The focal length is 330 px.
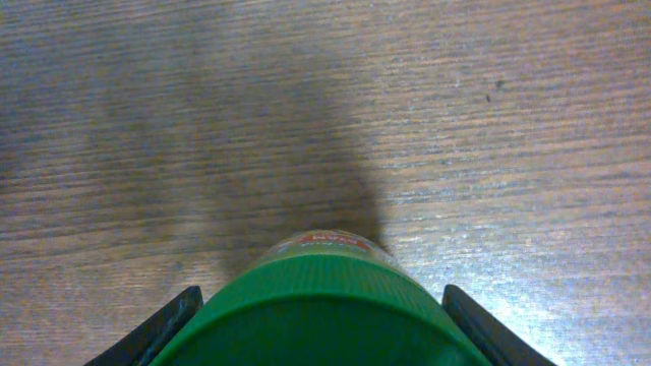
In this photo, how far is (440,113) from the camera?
0.133 metres

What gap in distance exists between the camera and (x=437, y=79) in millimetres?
134

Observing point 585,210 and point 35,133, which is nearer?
point 585,210

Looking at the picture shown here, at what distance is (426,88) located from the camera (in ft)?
0.440

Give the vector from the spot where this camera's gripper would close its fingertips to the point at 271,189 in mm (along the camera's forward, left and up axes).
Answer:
(43, 21, 32)

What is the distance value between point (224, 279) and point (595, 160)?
6.14 inches

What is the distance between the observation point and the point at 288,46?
0.140m

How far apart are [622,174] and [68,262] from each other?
0.232m

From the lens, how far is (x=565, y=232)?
12.7 centimetres

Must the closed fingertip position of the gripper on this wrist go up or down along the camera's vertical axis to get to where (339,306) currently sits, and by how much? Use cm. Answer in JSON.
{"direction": "up", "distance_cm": 1.6}

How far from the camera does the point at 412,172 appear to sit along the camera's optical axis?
133 millimetres

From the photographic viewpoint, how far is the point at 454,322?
0.235ft

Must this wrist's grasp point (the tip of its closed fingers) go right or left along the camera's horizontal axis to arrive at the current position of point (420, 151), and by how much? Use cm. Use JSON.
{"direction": "right", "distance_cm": 4.0}

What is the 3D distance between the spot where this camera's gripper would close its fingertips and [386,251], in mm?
46

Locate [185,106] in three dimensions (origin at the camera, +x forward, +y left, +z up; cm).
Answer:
(14.3, 5.9, 3.3)

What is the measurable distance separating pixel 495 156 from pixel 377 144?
0.047 metres

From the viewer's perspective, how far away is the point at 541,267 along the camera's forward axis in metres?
0.127

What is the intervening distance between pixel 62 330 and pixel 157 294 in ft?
0.153

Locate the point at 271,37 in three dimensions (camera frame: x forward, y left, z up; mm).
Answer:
(141, 22, 62)

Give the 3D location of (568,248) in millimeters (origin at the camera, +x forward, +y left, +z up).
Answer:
(127, -95, -26)

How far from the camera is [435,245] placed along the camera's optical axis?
131mm

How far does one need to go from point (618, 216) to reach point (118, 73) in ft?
0.705

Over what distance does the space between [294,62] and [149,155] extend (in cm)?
7.5
